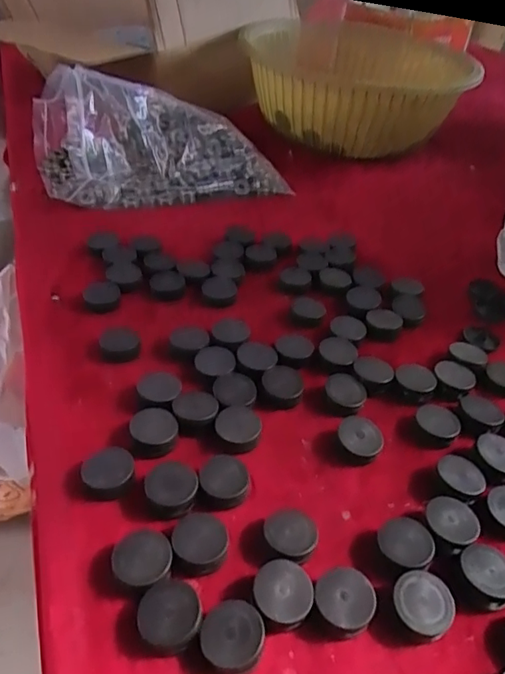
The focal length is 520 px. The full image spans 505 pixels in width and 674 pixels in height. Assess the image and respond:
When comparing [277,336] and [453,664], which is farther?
[277,336]

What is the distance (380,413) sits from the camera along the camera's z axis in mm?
410

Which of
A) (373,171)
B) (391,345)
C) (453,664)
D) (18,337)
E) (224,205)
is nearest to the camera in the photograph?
(453,664)

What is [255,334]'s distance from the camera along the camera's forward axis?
18.36 inches

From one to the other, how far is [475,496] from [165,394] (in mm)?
226

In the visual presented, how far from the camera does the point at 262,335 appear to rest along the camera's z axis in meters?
0.47

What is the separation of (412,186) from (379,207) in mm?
87

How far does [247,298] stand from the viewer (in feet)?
1.65

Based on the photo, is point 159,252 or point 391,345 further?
point 159,252

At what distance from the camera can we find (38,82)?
0.77m

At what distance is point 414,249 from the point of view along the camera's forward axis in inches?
28.20

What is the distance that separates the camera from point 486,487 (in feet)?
1.16

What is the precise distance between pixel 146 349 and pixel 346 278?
216 mm

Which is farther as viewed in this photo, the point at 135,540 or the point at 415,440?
the point at 415,440

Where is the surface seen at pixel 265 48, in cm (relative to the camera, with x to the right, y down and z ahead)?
(2.2, -47.9, 87.2)

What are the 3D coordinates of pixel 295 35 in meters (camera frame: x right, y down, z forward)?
(0.074, -0.523, 0.911)

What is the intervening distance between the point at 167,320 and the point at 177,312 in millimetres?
14

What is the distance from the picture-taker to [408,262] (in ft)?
2.32

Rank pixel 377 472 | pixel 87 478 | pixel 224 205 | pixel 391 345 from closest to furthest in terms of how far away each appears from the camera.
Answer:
pixel 87 478 < pixel 377 472 < pixel 391 345 < pixel 224 205

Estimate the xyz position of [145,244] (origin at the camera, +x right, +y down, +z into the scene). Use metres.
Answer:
(-0.108, -0.094, 0.529)

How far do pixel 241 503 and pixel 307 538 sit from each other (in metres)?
0.05

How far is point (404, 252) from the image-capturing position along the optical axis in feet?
2.32

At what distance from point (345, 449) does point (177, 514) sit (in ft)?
0.41
